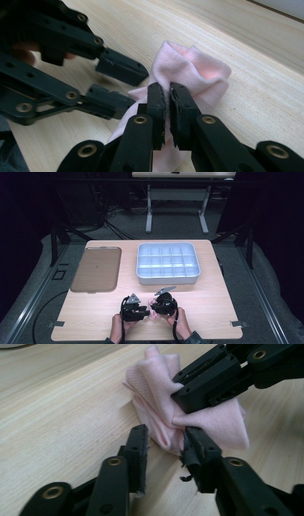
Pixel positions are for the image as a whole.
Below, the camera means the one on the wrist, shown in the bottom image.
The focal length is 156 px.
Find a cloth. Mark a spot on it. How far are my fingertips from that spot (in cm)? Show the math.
Where the fingertips would meet: pixel (165, 440), depth ≈ 11.4 cm
Cloth: pixel (158, 387), depth ≈ 9.0 cm
Ahead = object depth − fingertip depth = 9.0 − 11.4 = -2.4 cm
Right of the fingertips ≈ -0.6 cm
Down from the fingertips ≈ -3.2 cm
Distance = √(ahead² + right² + down²) = √((-2.4)² + (-0.6)² + (-3.2)²) = 4.0 cm
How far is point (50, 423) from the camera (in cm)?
10.7
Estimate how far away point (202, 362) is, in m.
0.10
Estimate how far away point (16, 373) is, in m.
0.12
